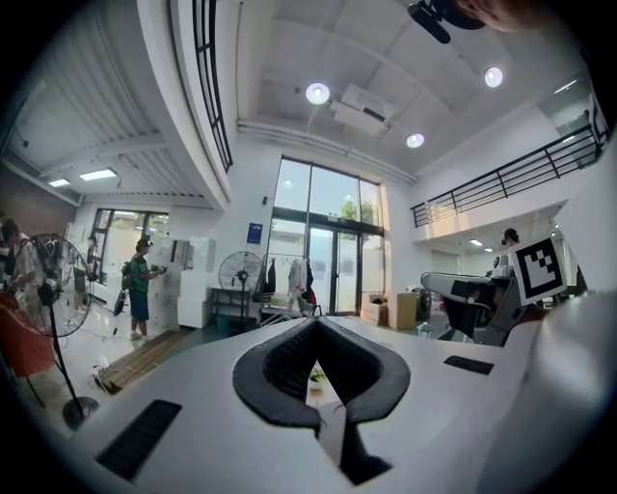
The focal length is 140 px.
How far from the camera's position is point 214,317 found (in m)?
2.382

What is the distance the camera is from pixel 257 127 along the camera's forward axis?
3.124 m

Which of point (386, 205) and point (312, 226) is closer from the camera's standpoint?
point (312, 226)

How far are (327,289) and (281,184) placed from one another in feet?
10.071

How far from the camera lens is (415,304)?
2721 mm

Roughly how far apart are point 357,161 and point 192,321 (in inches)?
232.60

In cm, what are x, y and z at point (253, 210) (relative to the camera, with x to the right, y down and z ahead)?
(-137.3, -81.4, 319.7)

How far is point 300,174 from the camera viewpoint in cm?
398.9

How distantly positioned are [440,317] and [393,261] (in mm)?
2097

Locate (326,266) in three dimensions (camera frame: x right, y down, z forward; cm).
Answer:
(37.2, 55.6, 381.0)

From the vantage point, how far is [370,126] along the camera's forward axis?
322.7 cm

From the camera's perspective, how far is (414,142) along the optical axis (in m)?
3.216

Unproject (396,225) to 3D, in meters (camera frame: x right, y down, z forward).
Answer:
(2.783, -0.678, 4.398)

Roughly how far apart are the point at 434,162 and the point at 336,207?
3892 millimetres

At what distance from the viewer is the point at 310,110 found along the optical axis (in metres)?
3.387

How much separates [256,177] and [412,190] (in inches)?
214.39

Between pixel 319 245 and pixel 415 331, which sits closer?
pixel 415 331

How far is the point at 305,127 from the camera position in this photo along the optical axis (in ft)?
12.503

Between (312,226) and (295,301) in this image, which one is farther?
(312,226)

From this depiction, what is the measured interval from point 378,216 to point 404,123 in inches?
129.00

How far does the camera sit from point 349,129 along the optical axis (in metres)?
3.965
